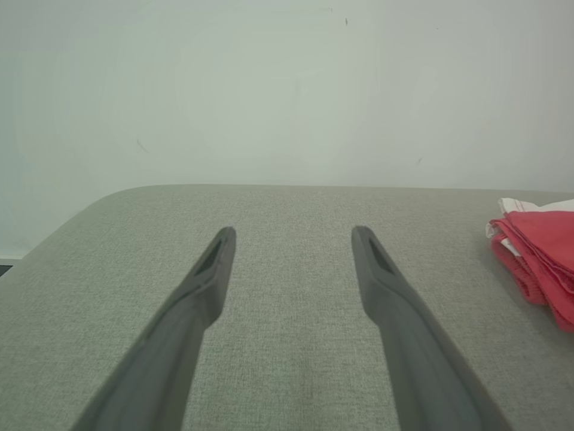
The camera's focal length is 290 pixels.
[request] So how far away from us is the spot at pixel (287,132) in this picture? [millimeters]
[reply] around 596 millimeters
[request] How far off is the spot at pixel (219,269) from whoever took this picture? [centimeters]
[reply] around 8.6 centimeters
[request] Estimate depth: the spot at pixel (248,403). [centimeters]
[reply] around 18.0 centimeters
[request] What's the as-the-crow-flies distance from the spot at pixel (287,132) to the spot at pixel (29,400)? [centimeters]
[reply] around 53.7 centimeters
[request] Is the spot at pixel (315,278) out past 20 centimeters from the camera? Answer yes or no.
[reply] yes
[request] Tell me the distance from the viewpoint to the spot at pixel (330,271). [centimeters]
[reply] around 27.4 centimeters
